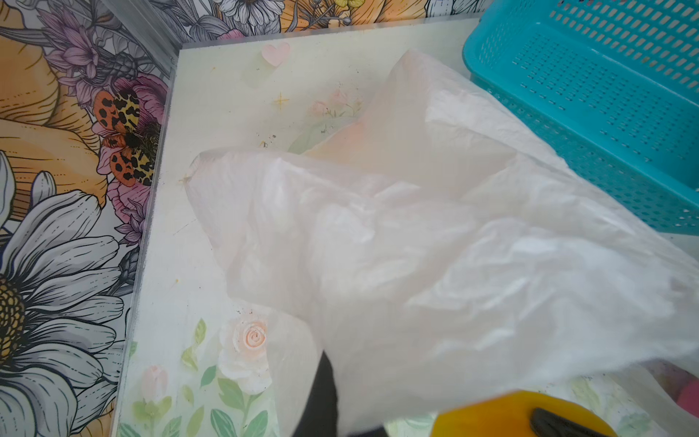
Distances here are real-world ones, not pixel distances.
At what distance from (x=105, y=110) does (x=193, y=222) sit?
8.18 inches

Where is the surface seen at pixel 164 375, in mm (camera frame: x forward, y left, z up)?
(335, 240, -211)

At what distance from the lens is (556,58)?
0.380 meters

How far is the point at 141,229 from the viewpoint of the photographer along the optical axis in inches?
17.04

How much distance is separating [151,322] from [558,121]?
55.8 cm

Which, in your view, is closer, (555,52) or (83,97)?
(83,97)

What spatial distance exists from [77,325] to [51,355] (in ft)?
0.119

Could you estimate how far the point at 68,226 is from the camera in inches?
12.78

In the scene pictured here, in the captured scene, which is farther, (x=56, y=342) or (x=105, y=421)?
(x=105, y=421)

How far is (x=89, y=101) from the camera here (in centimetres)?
35.2

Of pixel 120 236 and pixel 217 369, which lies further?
pixel 120 236

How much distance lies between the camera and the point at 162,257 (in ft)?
1.227

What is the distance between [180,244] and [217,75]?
284 mm

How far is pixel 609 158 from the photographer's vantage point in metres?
0.245

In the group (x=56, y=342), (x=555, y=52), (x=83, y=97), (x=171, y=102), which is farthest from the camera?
(x=171, y=102)

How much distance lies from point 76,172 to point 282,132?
0.925 ft

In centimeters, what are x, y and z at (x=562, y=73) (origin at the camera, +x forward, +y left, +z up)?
(37.5, -34.0, 19.6)

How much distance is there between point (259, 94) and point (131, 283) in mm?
367

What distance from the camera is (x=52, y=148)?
1.011 feet

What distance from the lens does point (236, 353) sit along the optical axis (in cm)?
33.3

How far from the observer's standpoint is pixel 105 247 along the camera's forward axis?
371 mm

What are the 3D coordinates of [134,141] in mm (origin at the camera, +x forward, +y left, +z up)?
(424, 355, 111)

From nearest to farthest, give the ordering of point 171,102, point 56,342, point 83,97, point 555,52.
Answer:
point 56,342 < point 83,97 < point 555,52 < point 171,102
